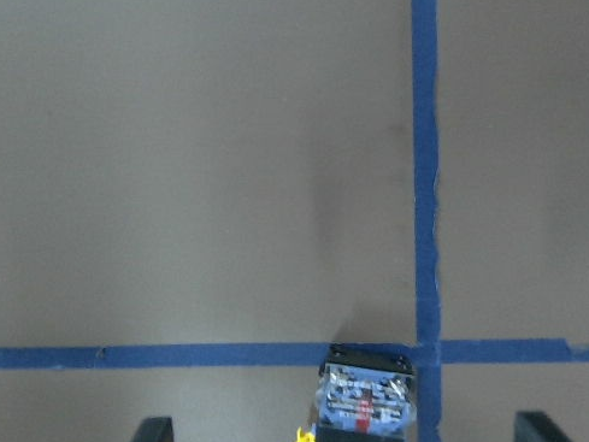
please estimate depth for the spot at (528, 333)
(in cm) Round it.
22 cm
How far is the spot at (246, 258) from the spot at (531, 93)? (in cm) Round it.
13 cm
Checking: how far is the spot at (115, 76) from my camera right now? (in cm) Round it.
24 cm
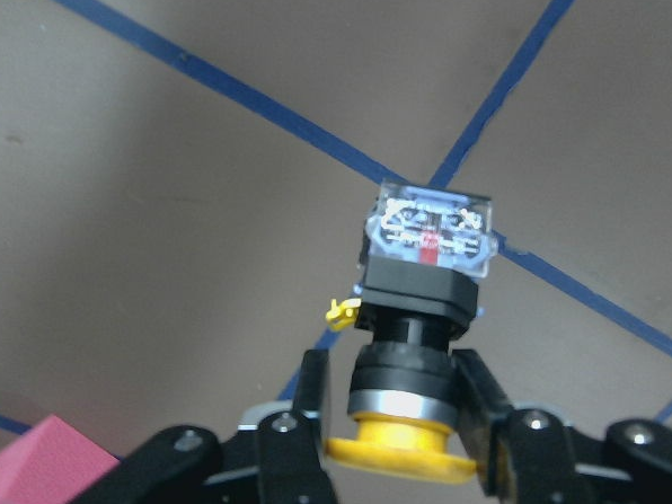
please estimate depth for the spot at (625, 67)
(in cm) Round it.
26 cm
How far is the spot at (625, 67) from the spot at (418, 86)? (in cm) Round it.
11 cm
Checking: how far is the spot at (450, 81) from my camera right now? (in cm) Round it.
26 cm
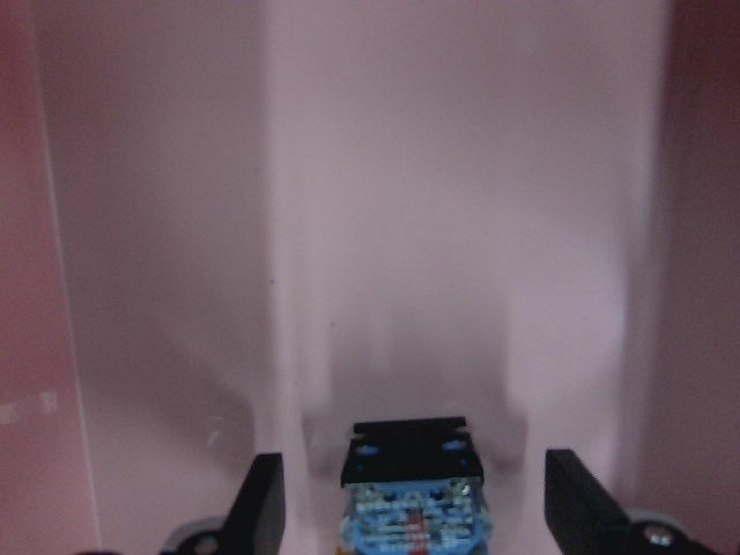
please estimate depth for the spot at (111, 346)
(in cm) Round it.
15 cm
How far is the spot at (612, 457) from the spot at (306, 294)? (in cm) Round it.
10 cm
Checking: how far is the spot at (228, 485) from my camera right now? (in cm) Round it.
16 cm
